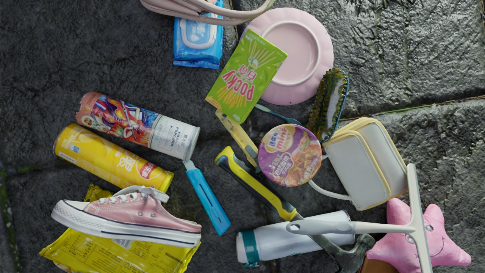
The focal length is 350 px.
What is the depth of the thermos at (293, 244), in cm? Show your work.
Edge pixels: (237, 259), (354, 235)
Actual size across the line of sight ≈ 23.1 cm
Apparent size = √((354 − 237)² + (259 − 235)²) = 119 px
Depth = focal length × actual size / apparent size = 350 × 23.1 / 119 = 67.9 cm
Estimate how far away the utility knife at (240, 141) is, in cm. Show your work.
Edge pixels: (216, 109), (260, 171)
Actual size across the line of sight ≈ 15.0 cm
Apparent size = √((260 − 216)² + (171 − 109)²) = 76 px
Depth = focal length × actual size / apparent size = 350 × 15.0 / 76 = 69.1 cm
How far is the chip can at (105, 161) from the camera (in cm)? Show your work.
Edge pixels: (57, 135), (166, 190)
Actual size across the line of sight ≈ 23.0 cm
Apparent size = √((166 − 57)² + (190 − 135)²) = 122 px
Depth = focal length × actual size / apparent size = 350 × 23.0 / 122 = 66.0 cm
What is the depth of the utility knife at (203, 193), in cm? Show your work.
Edge pixels: (188, 160), (225, 231)
Actual size across the line of sight ≈ 15.8 cm
Apparent size = √((225 − 188)² + (231 − 160)²) = 80 px
Depth = focal length × actual size / apparent size = 350 × 15.8 / 80 = 69.1 cm
